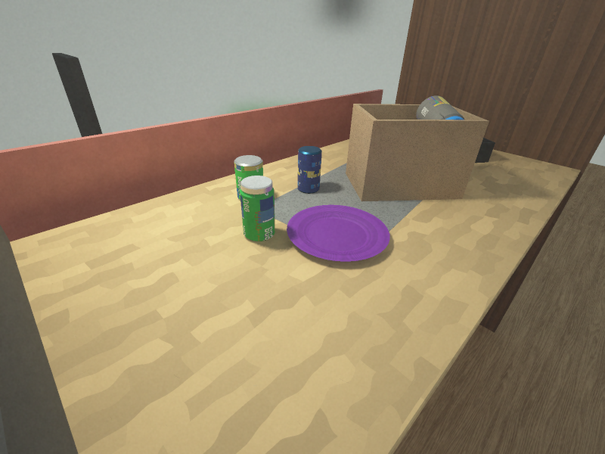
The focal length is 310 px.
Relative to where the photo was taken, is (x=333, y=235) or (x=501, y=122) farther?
(x=501, y=122)

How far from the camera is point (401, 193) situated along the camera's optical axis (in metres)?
0.86

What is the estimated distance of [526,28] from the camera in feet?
3.56

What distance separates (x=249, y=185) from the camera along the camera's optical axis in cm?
62.2

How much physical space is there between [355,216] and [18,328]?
637 millimetres

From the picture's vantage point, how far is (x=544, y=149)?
3.840 feet

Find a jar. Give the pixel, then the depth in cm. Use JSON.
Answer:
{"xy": [258, 207], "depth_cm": 63.2}

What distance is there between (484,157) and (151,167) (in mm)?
1149

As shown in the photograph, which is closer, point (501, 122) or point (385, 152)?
point (385, 152)

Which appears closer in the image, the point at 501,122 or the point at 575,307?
the point at 501,122

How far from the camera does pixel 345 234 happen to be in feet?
2.33

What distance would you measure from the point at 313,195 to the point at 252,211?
28.6cm

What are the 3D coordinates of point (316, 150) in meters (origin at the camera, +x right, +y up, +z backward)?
(0.038, 0.211, -0.846)

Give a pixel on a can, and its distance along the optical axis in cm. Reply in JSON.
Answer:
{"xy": [309, 169], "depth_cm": 84.8}

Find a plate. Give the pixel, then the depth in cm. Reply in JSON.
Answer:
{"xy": [338, 233], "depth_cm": 71.4}

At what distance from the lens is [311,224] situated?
2.435 feet

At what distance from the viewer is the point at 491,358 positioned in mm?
1464

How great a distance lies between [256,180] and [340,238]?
226 mm

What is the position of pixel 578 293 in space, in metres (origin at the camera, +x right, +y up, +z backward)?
(1.670, -0.400, -1.858)

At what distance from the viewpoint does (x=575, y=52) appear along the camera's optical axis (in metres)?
1.02
